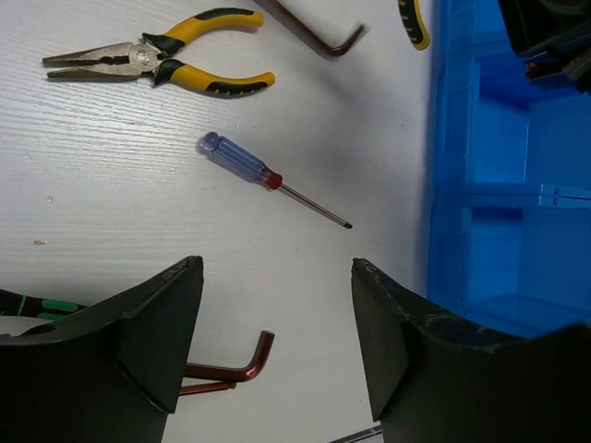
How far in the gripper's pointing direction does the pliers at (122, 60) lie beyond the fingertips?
15.8 centimetres
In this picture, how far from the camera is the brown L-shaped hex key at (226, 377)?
30.5 centimetres
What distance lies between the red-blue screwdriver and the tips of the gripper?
16.1 centimetres
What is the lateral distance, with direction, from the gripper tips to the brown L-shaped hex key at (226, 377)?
left 4.7 centimetres
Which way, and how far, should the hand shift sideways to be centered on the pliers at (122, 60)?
left 10.9 centimetres
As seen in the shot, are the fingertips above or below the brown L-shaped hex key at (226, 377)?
above
